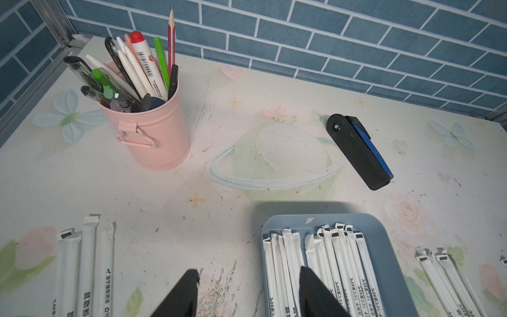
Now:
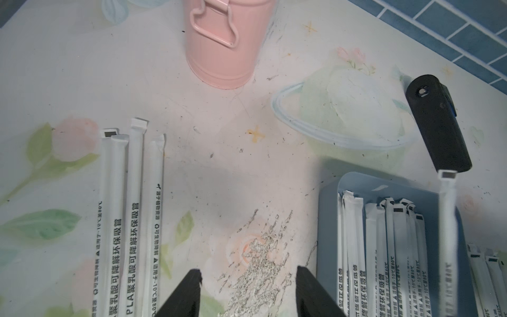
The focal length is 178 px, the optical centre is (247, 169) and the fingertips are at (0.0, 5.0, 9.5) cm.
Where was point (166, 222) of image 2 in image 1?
[117, 303]
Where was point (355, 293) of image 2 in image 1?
out of view
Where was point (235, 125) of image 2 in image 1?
[177, 197]
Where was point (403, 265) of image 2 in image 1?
[348, 288]
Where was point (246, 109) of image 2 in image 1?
[185, 181]
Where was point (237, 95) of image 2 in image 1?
[177, 171]
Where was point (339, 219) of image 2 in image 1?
[268, 261]
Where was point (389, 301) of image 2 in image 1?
out of view
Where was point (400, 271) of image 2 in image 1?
[347, 295]
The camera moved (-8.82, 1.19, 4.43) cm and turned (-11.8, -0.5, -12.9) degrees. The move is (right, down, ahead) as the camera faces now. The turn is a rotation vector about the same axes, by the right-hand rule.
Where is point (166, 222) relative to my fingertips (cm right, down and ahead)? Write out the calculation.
In image 1: (117, 303)
Lens distortion: small
Without the rotation = (117, 303) rotated by (11.8, 0.5, 12.9) degrees = (113, 225)
Parallax in x = 113 - 166 = -53 px
Pixels from centre = 113 - 247 = -134 px
Depth = (focal length × move right - pixels from centre × move ahead) / parallax = (178 × (-8.82) - (-134) × 4.43) / (-53) = (-1569.96 - (-593.62)) / (-53) = -976.34 / (-53) = 18.4 cm
Right of the camera ≈ -8.4 cm
Down from the camera ≈ 5.1 cm
From the fingertips = (right, down, depth) - fingertips = (-8.4, 5.1, 18.4) - (0.0, 5.0, 9.5) = (-8.4, 0.1, 8.9) cm
Between the fingers? no
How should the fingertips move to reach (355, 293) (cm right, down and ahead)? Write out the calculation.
In image 1: out of view, so can't triangulate
Depth by eye ≈ 20.0 cm
Right of the camera ≈ 12.2 cm
Down from the camera ≈ 13.1 cm
From the fingertips = (right, down, depth) - fingertips = (12.2, 13.1, 20.0) - (0.0, 5.0, 9.5) = (12.2, 8.1, 10.5) cm
Between the fingers? no
